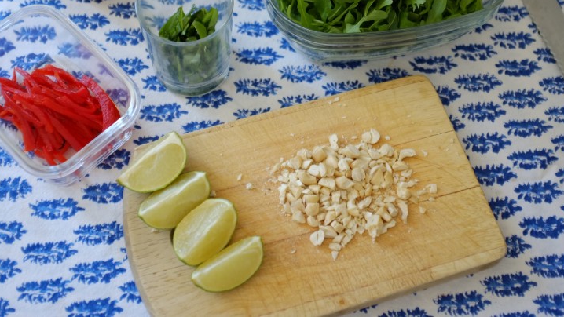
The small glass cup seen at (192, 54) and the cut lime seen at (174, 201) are 0.104 meters apart.
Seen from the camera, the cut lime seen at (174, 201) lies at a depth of 0.633 meters.
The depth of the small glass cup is 0.669 meters.
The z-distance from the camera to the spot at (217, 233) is 0.623 meters.
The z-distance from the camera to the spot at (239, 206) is 0.649 meters.
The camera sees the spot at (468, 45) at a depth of 0.739 meters.
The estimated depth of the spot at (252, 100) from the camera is 0.706 meters.
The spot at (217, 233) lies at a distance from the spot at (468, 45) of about 0.254 meters.
